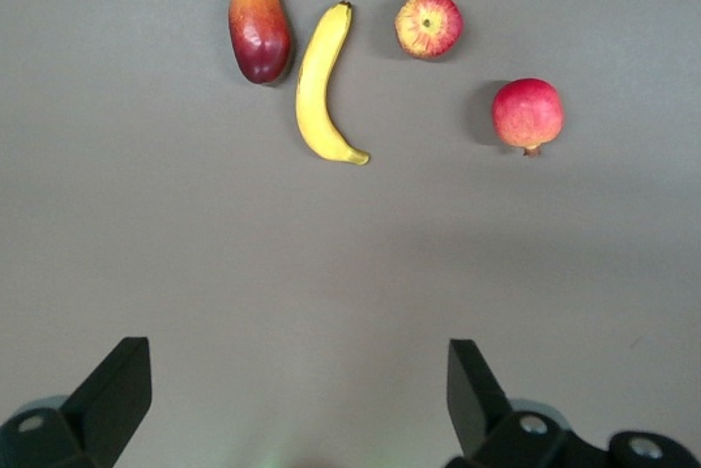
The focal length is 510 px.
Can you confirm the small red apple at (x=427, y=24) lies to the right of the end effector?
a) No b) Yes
b)
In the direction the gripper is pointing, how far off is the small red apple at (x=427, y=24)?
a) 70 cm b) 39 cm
b)
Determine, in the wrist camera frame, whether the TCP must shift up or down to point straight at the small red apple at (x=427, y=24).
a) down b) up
b)
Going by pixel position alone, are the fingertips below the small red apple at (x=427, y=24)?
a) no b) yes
b)
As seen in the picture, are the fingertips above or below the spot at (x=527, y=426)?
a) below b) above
b)
